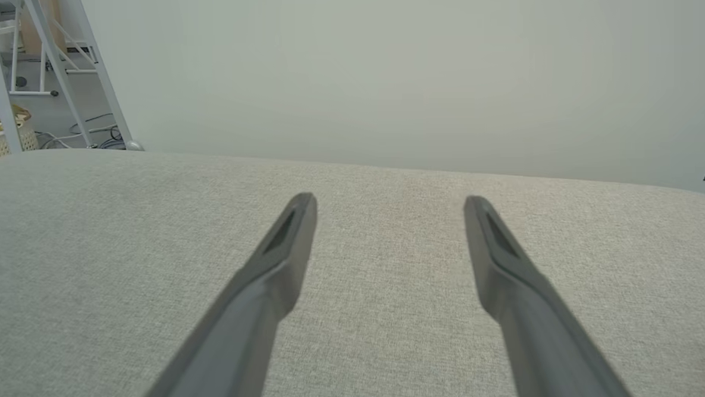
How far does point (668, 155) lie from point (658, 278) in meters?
0.389

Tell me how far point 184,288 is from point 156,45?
1.920 feet

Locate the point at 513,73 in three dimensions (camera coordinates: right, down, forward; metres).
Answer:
(0.247, -0.192, 0.543)

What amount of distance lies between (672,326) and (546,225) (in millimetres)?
125

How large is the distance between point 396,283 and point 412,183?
0.542 ft

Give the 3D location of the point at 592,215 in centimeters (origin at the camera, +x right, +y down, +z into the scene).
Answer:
(24.4, 1.8, 36.3)

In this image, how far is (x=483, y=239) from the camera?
8.9 cm

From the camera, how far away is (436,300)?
0.280m

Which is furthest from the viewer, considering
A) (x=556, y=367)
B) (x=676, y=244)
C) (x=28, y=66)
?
(x=28, y=66)

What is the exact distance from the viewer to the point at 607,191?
41.0 cm

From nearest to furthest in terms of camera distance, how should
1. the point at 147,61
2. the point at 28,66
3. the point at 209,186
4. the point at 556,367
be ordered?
1. the point at 556,367
2. the point at 209,186
3. the point at 147,61
4. the point at 28,66

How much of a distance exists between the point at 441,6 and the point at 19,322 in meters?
0.581

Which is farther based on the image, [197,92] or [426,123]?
[197,92]

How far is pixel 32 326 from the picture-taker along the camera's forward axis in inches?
11.27

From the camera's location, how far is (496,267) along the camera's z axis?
0.263 feet

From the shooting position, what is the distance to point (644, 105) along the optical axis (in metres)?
0.518

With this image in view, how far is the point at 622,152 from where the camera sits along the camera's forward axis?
56.5 centimetres

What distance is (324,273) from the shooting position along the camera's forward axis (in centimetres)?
30.7

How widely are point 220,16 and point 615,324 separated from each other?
685mm

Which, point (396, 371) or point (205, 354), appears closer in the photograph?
point (205, 354)

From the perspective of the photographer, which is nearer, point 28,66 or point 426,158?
point 426,158

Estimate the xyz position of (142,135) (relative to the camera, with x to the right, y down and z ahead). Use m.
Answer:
(-0.471, -0.142, 0.849)

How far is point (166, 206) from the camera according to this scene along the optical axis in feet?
1.320
